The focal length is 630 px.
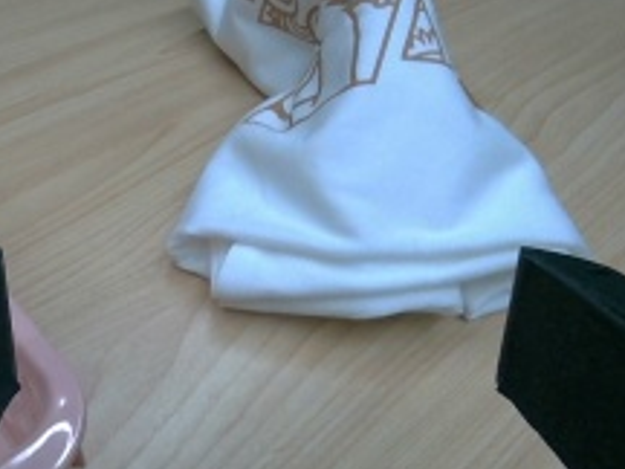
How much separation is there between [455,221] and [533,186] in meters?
0.04

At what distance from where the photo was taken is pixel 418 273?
228mm

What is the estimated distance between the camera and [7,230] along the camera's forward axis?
0.26 m

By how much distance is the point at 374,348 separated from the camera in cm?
23.8

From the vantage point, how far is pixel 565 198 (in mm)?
317

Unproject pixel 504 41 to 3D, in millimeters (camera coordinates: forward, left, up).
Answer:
(427, -117, 119)

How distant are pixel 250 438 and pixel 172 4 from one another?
1.052 feet

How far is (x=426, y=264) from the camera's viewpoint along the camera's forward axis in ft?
0.76

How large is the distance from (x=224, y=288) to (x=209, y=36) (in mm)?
221

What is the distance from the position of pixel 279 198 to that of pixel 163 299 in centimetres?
6.0

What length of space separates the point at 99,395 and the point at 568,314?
0.540 ft

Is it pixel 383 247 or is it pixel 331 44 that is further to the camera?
pixel 331 44

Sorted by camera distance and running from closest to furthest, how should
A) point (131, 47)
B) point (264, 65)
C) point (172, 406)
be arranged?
point (172, 406) → point (264, 65) → point (131, 47)

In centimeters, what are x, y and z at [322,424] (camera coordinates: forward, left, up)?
(21.2, -0.3, -6.4)

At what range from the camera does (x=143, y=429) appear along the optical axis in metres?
0.20

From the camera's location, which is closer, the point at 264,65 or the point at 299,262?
the point at 299,262

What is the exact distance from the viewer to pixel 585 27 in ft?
1.49

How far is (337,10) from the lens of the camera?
270 millimetres

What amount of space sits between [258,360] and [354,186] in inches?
2.81

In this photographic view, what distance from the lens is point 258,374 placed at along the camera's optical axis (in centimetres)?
22.2

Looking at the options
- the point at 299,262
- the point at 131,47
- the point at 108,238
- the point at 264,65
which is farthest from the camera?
the point at 131,47

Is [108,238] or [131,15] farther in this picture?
[131,15]

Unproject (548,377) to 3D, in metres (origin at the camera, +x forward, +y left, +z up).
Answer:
(0.095, -0.033, -0.021)
